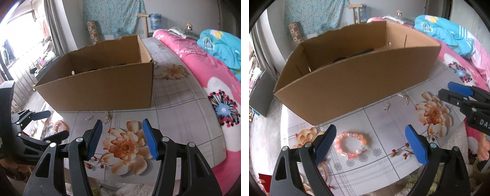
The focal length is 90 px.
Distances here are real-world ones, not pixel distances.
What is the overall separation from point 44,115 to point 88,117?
11.8 cm

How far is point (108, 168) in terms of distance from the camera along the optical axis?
132 millimetres

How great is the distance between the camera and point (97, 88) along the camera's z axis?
6.31 inches

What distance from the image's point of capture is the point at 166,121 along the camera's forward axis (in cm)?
17.0

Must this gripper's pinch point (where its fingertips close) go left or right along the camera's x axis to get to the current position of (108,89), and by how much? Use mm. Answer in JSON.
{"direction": "left", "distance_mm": 27}

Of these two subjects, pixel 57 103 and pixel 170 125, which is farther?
pixel 57 103

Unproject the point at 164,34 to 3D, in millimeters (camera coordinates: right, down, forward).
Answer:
(309, -484, 523)

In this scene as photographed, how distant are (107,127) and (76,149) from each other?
0.435 feet

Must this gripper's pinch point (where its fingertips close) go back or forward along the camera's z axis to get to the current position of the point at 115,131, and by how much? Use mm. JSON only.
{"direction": "forward", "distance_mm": 52}

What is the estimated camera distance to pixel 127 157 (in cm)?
14.2

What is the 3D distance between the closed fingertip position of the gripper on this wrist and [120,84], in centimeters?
6.4

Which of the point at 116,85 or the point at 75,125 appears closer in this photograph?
the point at 116,85

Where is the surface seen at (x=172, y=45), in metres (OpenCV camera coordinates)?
(0.274, -0.303, 0.400)

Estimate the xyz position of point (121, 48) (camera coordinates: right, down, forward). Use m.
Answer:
(-0.004, -0.184, 0.300)

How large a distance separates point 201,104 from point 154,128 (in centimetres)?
15.5

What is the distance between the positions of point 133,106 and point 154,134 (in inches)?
4.56

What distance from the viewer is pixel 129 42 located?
279 millimetres

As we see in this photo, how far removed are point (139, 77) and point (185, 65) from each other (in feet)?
0.866

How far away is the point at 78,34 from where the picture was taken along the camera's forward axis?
1409 millimetres

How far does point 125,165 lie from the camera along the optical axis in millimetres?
133

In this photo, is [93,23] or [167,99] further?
[93,23]

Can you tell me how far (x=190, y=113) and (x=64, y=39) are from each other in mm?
2120

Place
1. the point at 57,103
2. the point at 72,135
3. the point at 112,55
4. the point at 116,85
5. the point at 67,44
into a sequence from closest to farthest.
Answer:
the point at 116,85, the point at 72,135, the point at 57,103, the point at 112,55, the point at 67,44

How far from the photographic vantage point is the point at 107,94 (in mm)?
171

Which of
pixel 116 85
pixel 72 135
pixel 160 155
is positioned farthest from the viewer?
pixel 72 135

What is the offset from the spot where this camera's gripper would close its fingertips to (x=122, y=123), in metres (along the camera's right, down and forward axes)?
(-0.002, 0.016, 0.061)

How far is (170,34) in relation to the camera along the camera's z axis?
0.496 meters
